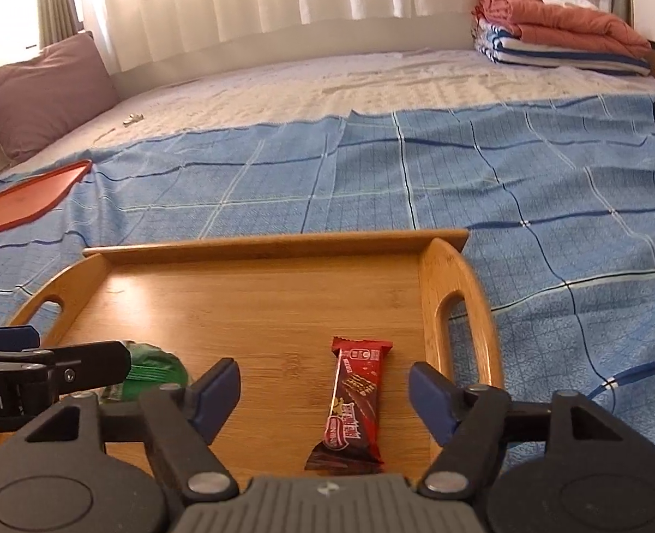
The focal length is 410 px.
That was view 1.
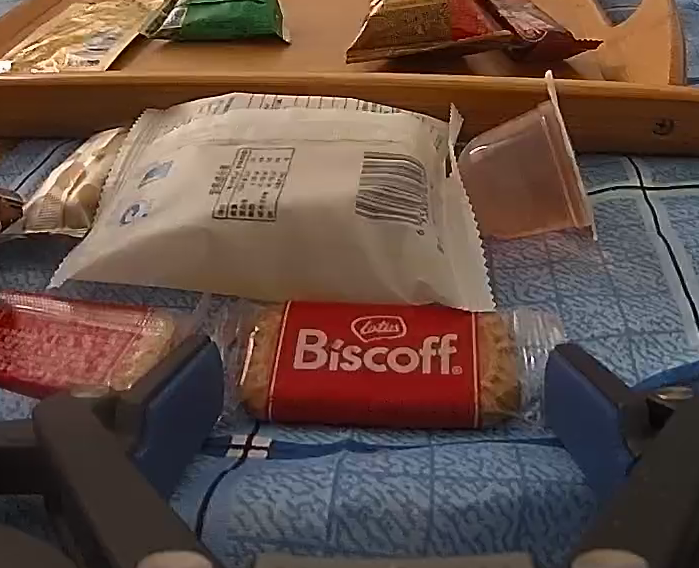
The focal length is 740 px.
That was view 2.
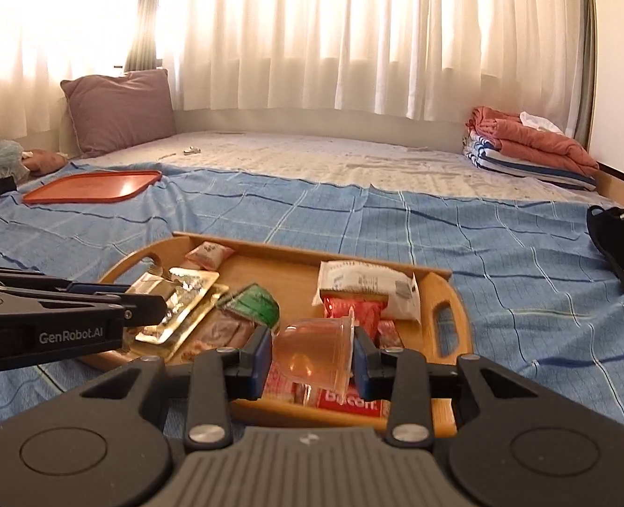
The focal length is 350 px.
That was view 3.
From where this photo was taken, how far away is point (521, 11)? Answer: roughly 1151 millimeters
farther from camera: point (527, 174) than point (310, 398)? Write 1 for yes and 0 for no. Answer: 1
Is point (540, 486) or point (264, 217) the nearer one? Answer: point (540, 486)
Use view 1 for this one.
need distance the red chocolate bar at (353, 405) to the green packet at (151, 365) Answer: roughly 127 millimeters
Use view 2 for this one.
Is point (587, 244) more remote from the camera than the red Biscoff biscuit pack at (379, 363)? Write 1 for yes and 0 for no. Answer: 1
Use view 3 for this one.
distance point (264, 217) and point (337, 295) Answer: roughly 323 millimeters
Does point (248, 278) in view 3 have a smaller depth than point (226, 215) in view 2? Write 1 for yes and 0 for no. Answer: 0
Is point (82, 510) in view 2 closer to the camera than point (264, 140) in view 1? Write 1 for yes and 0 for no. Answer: 1
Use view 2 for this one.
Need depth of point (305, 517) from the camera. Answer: roughly 137 millimeters
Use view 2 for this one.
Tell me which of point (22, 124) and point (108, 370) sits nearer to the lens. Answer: point (108, 370)
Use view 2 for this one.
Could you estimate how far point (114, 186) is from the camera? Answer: roughly 220 millimeters
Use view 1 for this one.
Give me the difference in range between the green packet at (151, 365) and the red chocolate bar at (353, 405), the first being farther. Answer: roughly 32 millimeters
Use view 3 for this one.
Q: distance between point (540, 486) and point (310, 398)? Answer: roughly 210 millimeters
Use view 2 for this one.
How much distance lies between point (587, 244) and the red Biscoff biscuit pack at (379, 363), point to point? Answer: roughly 81 millimeters
